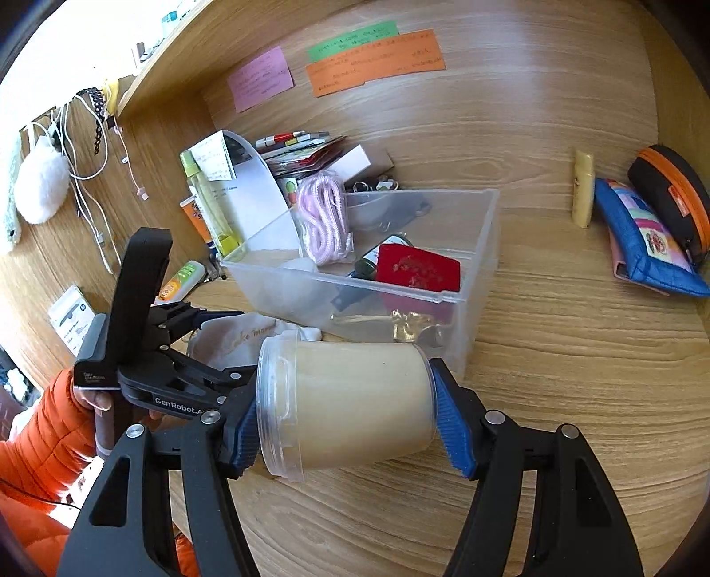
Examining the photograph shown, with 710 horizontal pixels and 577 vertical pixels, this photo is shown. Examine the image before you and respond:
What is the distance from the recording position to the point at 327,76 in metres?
0.319

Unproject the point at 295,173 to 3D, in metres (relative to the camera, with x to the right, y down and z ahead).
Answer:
(-0.077, -0.171, 0.355)

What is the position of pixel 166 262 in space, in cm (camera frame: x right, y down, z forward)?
(-10.9, -1.9, 13.5)

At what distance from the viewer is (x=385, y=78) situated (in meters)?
0.294

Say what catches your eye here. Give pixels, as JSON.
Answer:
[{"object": "orange-trimmed case", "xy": [670, 200]}, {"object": "cream-filled clear plastic jar", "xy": [351, 402]}, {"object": "blue pouch", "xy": [644, 240]}]

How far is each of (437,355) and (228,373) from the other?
14.3cm

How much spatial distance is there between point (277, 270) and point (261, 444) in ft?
0.514

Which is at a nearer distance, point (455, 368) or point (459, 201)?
point (455, 368)

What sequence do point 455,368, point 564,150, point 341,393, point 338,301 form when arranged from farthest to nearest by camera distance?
1. point 564,150
2. point 338,301
3. point 455,368
4. point 341,393

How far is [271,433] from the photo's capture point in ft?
0.264

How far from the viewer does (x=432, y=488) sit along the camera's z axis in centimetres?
12.5

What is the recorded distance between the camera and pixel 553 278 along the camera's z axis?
0.712ft

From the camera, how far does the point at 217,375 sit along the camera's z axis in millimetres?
155

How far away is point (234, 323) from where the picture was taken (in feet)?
0.745

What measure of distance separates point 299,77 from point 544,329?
473 millimetres

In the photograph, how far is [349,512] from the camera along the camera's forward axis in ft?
0.413

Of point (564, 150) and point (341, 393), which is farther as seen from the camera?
point (564, 150)

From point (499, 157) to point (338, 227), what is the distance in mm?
244
